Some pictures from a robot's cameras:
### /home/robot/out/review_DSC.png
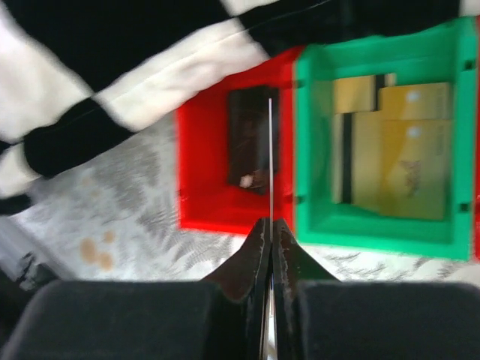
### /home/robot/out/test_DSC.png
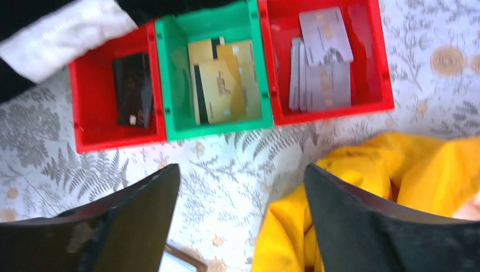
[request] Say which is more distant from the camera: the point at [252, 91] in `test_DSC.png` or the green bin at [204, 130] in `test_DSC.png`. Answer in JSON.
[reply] {"result": "point at [252, 91] in `test_DSC.png`"}
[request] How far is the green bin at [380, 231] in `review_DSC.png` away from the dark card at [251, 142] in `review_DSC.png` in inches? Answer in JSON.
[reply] {"result_in": 6.4}
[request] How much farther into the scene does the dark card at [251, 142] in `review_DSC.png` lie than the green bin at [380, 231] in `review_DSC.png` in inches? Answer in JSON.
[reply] {"result_in": 4.2}
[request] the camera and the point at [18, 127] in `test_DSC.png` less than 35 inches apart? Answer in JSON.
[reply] {"result": true}
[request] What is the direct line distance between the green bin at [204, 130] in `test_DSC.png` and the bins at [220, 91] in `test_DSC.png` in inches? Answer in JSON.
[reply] {"result_in": 3.6}
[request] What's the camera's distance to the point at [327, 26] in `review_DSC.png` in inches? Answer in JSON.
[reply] {"result_in": 9.3}
